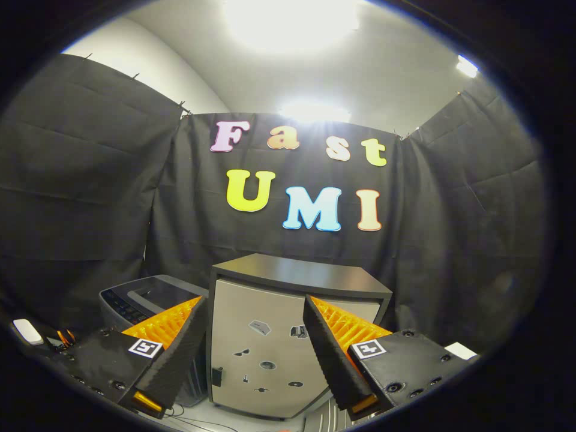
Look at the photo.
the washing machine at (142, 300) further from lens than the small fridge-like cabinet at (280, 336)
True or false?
true

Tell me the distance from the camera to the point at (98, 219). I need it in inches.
about 27.3 inches

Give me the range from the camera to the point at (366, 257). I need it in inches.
about 43.8 inches

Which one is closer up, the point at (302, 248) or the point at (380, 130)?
the point at (302, 248)

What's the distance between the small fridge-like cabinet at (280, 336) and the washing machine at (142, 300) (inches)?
about 19.1 inches

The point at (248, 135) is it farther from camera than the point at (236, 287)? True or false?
true

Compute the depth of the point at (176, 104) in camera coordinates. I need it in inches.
about 50.1 inches

